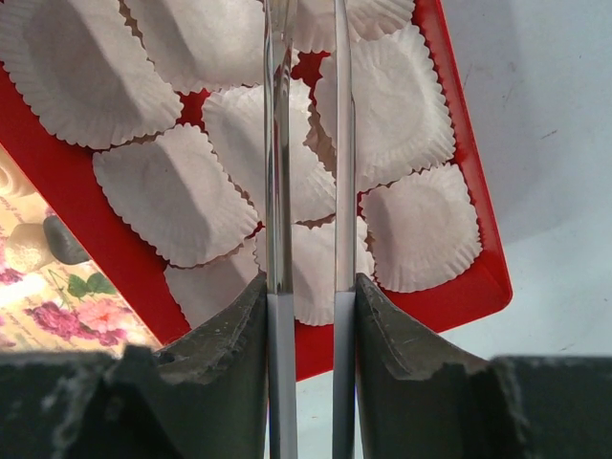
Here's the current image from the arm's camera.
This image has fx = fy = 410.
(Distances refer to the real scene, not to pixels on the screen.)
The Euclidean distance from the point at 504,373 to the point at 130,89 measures 242 millimetres.
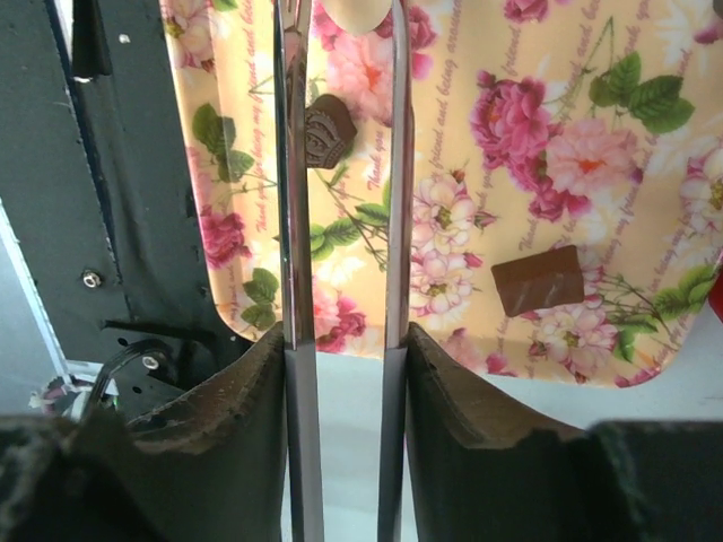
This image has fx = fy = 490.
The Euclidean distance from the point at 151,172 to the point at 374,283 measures 116 millimetres.
